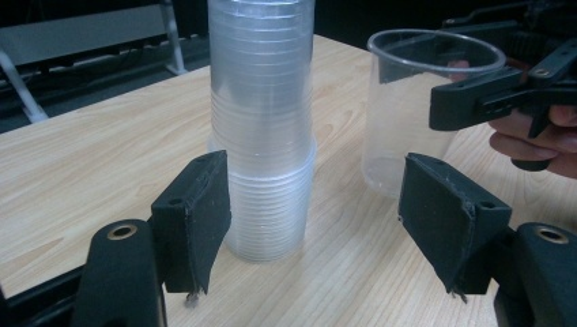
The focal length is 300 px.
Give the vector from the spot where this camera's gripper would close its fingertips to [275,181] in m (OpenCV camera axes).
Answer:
(-0.017, 0.004, 0.059)

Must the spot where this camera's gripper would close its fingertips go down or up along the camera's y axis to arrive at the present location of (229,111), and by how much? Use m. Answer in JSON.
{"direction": "up", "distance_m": 0.034}

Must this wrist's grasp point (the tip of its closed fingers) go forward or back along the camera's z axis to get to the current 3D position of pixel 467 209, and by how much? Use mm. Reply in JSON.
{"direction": "back", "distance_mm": 42}

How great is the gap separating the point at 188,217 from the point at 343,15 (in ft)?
4.297

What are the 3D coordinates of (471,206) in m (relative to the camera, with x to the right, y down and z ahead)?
(0.044, 0.010, 0.070)

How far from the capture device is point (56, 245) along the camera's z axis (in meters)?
0.228

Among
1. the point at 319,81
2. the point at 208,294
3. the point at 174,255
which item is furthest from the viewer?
the point at 319,81

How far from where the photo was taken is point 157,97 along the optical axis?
0.411 meters

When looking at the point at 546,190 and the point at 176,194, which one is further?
the point at 546,190

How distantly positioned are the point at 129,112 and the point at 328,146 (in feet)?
0.846

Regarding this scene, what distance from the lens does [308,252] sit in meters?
0.235

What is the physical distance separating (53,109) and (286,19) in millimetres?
1693

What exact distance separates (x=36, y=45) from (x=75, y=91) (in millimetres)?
317

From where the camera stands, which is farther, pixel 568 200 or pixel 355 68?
pixel 355 68

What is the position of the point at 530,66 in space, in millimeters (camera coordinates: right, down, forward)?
(151, -60, 182)

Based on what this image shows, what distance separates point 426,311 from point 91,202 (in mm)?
287

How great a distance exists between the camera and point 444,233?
80 mm

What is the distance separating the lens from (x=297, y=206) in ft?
0.652

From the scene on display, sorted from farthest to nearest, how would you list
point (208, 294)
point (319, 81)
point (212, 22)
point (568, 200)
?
point (319, 81) > point (568, 200) > point (208, 294) > point (212, 22)

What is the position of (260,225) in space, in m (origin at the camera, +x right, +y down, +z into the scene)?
(-0.017, 0.041, 0.194)

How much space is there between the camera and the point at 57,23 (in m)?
1.249

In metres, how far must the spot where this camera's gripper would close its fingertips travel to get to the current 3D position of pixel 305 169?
0.073

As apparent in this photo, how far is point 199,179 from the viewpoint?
0.266 feet

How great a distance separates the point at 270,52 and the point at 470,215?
4.05 inches

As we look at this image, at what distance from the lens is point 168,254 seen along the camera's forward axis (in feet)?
0.230

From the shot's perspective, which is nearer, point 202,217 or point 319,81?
point 202,217

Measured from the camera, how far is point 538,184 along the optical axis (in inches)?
12.33
